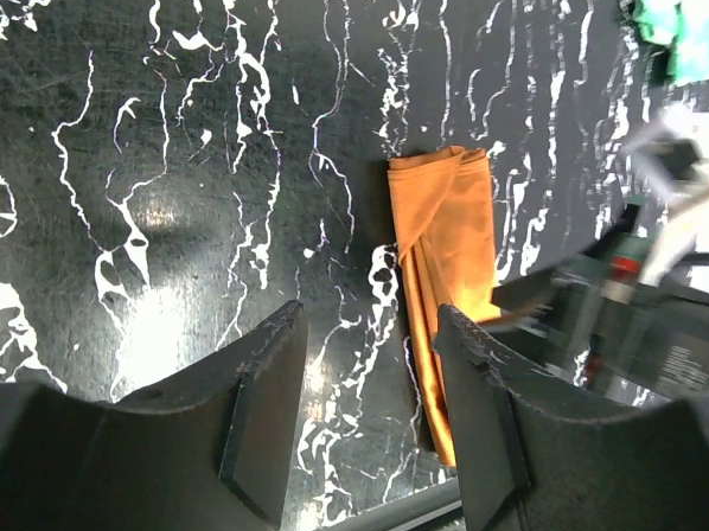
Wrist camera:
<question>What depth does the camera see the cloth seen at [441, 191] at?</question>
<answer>roughly 0.324 m</answer>
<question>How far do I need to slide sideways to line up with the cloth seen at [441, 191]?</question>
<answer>right by 0.043 m</answer>
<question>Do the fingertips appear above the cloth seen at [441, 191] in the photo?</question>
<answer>no</answer>
